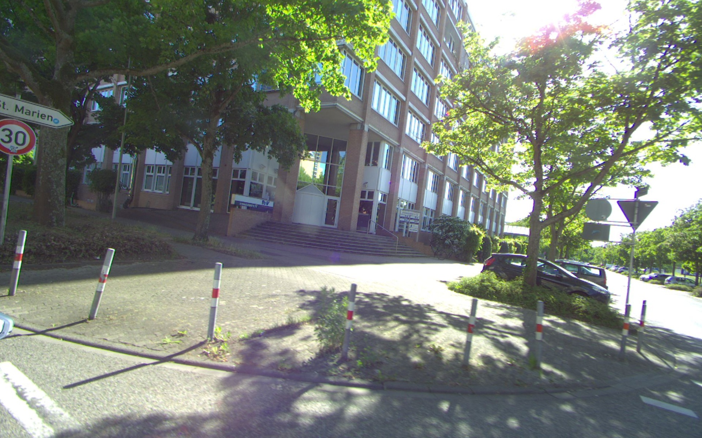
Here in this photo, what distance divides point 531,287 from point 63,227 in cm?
1213

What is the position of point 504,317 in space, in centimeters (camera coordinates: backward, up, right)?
(-792, -188, 333)

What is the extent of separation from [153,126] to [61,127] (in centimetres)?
729

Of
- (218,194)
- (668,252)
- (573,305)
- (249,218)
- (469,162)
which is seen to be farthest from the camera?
(668,252)

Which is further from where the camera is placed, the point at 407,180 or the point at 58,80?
the point at 407,180

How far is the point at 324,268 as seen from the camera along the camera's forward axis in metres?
11.4

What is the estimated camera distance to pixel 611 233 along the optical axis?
30.0 feet

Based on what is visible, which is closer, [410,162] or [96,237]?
[96,237]

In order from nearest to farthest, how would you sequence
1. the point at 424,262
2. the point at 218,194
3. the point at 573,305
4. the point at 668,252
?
the point at 573,305
the point at 424,262
the point at 218,194
the point at 668,252

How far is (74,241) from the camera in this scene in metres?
7.15

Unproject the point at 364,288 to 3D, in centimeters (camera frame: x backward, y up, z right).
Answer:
(-881, -140, 28)

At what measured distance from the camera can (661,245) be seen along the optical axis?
43.1 metres

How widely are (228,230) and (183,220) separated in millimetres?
5570

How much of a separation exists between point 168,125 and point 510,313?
41.5ft

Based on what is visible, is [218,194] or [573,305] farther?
[218,194]

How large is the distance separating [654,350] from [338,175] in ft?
81.0

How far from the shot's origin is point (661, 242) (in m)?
48.6

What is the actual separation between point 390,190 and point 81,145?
765 inches

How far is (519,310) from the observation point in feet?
29.8

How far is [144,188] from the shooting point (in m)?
30.5

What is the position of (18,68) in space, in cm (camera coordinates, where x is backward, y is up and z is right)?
(-760, 326, -704)

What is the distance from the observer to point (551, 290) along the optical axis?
1147 cm

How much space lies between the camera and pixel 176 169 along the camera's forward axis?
27.2m
